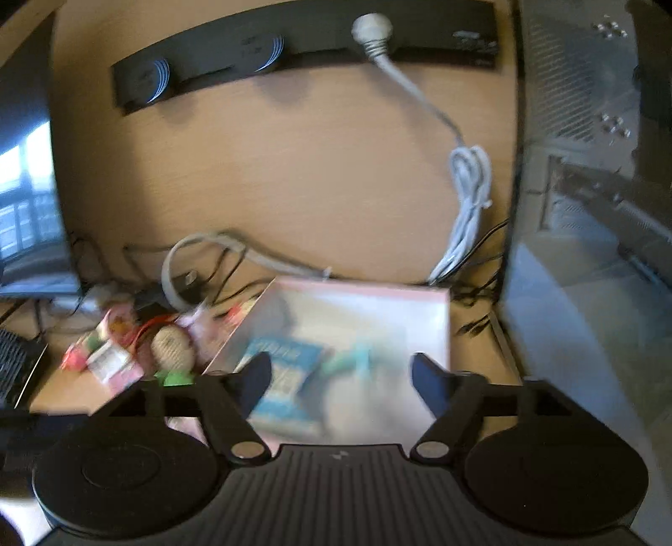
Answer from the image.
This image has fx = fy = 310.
Of the surface at [88, 123] and the surface at [458, 45], the one in front from the camera's view is the surface at [458, 45].
From the lens, the surface at [279, 214] is about 35.0 centimetres away.
From where the picture was taken, the surface at [227, 222] is about 36.5 centimetres away.
In this image, the depth of the surface at [347, 212] is roughly 33.6 centimetres.
The photo places the surface at [104, 123] at a depth of 30.6 centimetres.
